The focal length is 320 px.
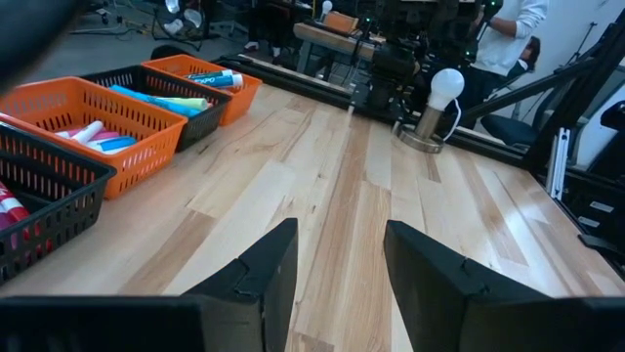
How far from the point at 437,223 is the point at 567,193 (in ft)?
1.607

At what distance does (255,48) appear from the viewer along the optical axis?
404.4 cm

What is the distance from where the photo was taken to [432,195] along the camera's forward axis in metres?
0.474

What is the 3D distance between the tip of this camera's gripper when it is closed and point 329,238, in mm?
225

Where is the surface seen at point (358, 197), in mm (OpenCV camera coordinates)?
(58, 24, 416)

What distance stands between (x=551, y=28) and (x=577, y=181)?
10.639 ft

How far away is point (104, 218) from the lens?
27.3 centimetres

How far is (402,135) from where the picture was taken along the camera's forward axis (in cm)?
64.3

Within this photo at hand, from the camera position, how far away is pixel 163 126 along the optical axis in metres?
0.349

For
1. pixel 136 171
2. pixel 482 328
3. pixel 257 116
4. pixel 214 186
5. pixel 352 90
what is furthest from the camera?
pixel 352 90

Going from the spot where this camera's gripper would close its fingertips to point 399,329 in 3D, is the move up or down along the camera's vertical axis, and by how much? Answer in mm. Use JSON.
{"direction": "down", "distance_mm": 104}

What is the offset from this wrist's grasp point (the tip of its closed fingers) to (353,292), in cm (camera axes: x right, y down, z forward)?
(2.4, 8.1, 16.8)

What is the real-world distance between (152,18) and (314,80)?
4301mm

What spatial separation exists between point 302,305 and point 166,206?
0.532ft

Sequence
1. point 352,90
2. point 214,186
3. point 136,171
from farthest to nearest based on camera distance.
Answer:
point 352,90, point 214,186, point 136,171

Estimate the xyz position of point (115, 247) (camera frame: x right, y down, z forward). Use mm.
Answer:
(-160, 55, 252)

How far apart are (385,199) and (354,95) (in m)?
0.378

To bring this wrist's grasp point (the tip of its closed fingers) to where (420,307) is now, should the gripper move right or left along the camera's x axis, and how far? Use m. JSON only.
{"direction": "right", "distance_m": 0.017}

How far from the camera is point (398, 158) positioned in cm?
55.8

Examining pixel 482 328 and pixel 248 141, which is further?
pixel 248 141

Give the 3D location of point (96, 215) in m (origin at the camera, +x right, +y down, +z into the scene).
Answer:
(-0.180, 0.030, 0.258)

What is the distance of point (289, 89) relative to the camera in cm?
72.5

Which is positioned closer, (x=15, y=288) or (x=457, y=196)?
(x=15, y=288)

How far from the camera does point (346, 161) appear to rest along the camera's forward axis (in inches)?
19.34

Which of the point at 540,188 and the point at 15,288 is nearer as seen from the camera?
the point at 15,288

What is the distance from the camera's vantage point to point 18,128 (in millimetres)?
257

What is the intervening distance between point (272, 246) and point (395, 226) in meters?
0.040
